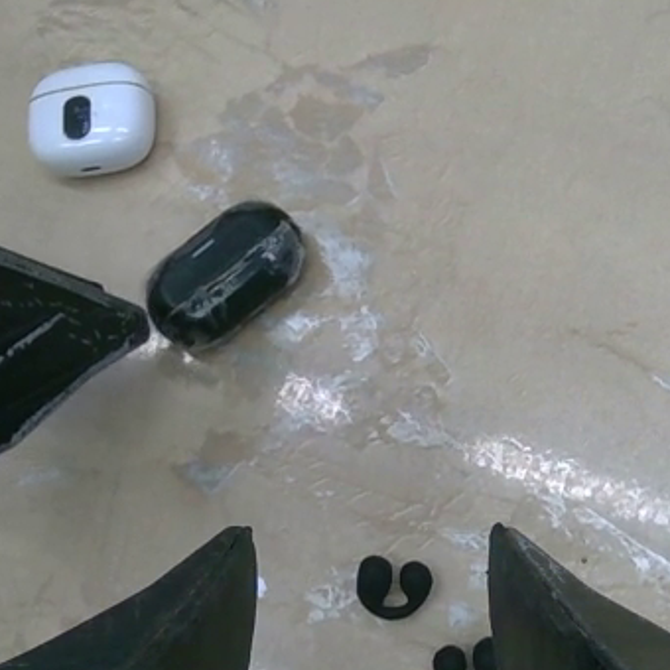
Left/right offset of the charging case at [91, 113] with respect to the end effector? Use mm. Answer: Estimate: 115 millimeters left.
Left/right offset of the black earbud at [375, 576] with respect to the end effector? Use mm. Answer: Estimate: 1 millimeter right.
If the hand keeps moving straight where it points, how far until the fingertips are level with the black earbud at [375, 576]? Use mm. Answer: 62 millimeters.
